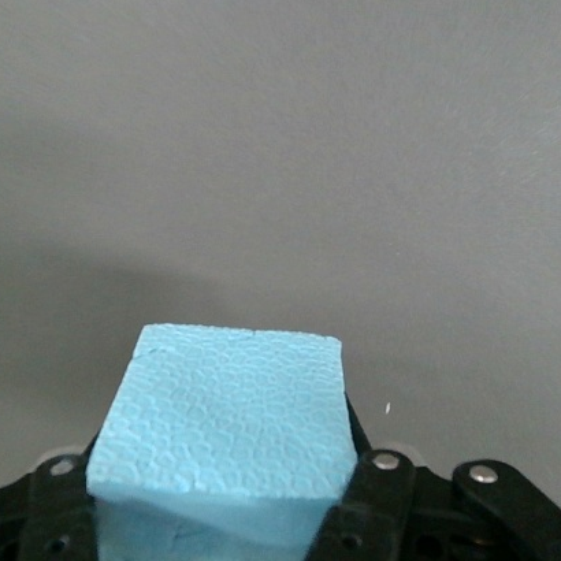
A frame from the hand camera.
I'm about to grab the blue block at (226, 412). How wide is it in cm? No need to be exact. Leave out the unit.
6
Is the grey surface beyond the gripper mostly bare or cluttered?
Mostly bare
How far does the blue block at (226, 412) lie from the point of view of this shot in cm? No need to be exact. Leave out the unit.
12
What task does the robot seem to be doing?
Gripping a foam block
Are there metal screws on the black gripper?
Yes, there are silver-coloured screws on it.
